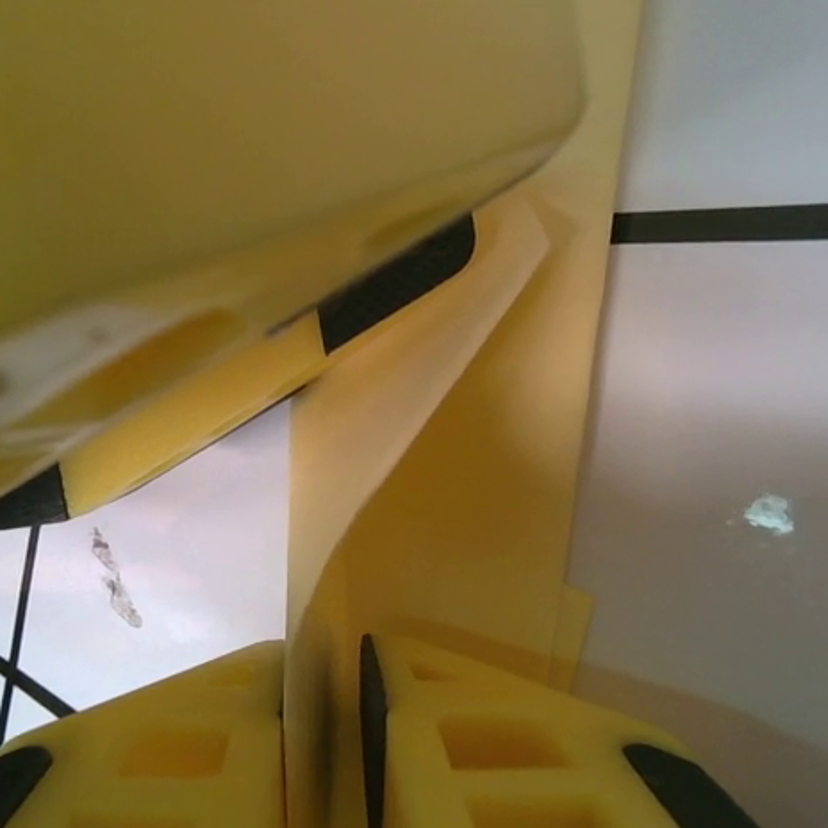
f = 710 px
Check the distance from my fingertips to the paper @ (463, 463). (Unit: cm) 3.3 cm
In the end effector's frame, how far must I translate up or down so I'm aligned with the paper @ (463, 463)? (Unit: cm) up by 2.4 cm
